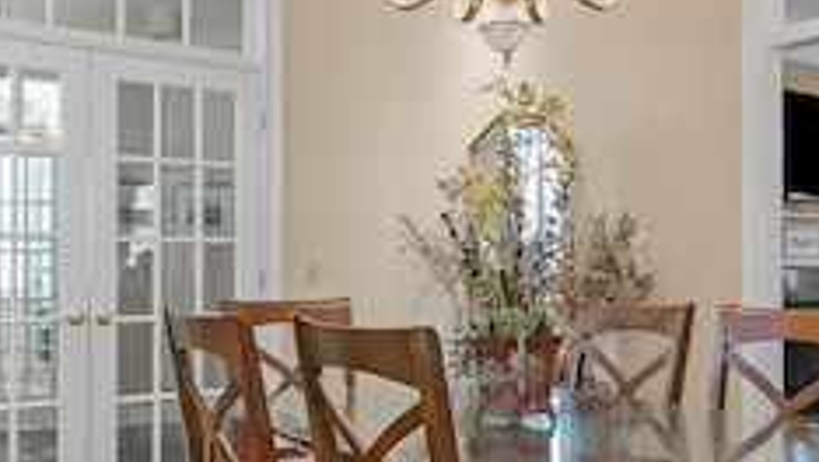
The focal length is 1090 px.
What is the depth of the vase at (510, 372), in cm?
260.4
